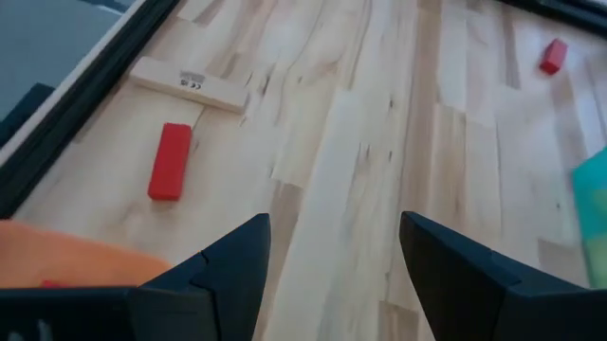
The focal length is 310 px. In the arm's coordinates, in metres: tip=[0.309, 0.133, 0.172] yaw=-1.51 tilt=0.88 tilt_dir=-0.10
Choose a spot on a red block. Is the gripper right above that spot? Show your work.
Red block: pixel (163, 189)
Going straight down, the gripper lands at: (281, 296)
Gap right in the image ~ -0.110 m
Gap up in the image ~ 0.084 m
Image right, in the arm's axes = (cos(yaw), sin(yaw)) = (cos(-1.51), sin(-1.51)) = (0.061, -0.998)
Image up, in the arm's axes = (-sin(yaw), cos(yaw)) = (0.998, 0.061)
Move = gap right * image right + gap up * image up = -0.110 * (0.061, -0.998) + 0.084 * (0.998, 0.061) = (0.077, 0.115) m
Target = tip + move = (0.309, 0.133) + (0.077, 0.115) = (0.386, 0.248) m
Distance to move = sqrt(0.077**2 + 0.115**2) = 0.138 m
Lined up (within 0.02 m)? 0.138 >= 0.02, so no
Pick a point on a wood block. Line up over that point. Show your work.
Wood block: pixel (205, 89)
Going straight down, the gripper lands at: (281, 296)
Gap right in the image ~ -0.092 m
Gap up in the image ~ 0.202 m
Image right, in the arm's axes = (cos(yaw), sin(yaw)) = (cos(-1.51), sin(-1.51)) = (0.061, -0.998)
Image up, in the arm's axes = (-sin(yaw), cos(yaw)) = (0.998, 0.061)
Move = gap right * image right + gap up * image up = -0.092 * (0.061, -0.998) + 0.202 * (0.998, 0.061) = (0.196, 0.104) m
Target = tip + move = (0.309, 0.133) + (0.196, 0.104) = (0.505, 0.237) m
Distance to move = sqrt(0.196**2 + 0.104**2) = 0.222 m
Already lined up (within 0.02 m)? 0.222 >= 0.02, so no
